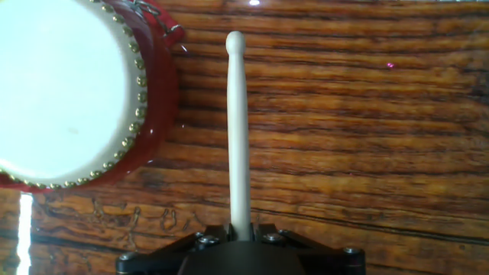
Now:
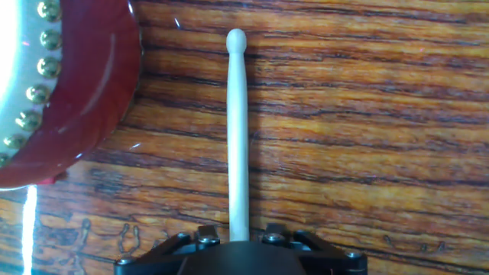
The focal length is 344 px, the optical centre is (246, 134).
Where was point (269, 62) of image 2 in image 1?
[263, 96]
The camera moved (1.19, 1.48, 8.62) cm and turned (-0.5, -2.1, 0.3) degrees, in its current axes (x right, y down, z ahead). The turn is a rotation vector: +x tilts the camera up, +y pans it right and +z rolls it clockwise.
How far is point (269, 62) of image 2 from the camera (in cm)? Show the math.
In image 1: (263, 96)
Lens distortion: small
With the camera's turn undone = (263, 96) rotated by (0.5, 2.1, -0.3) degrees = (275, 93)
Parallax in y = 93 - 62 = 31 px
Pixels from centre = 93 - 134 = -41 px
Depth = (focal length × move down - pixels from centre × move ahead) / parallax = (344 × 1.48 - (-41) × 8.62) / 31 = (509.12 - (-353.42)) / 31 = 862.54 / 31 = 27.8 cm
